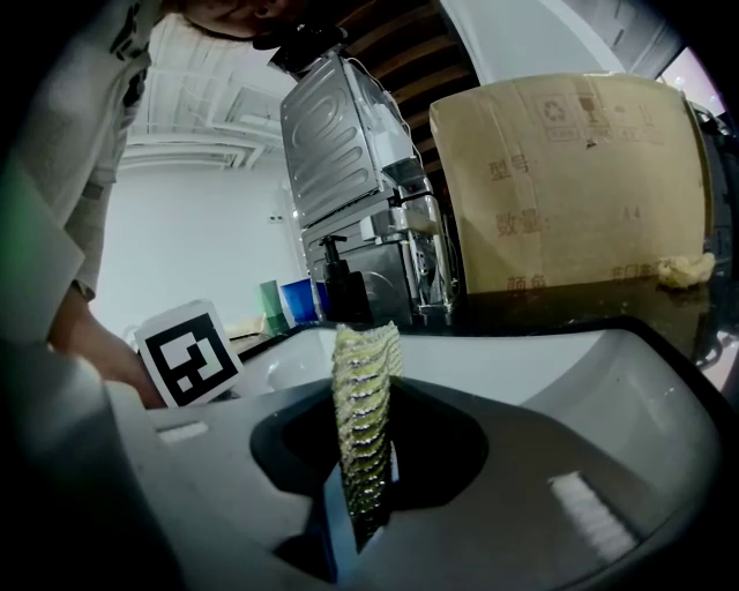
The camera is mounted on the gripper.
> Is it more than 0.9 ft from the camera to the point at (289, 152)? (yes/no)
Yes
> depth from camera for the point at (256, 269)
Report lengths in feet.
6.3 ft
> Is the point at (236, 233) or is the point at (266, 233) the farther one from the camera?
The point at (266, 233)
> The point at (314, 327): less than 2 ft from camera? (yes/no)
Yes
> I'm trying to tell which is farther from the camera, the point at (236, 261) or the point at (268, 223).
The point at (268, 223)
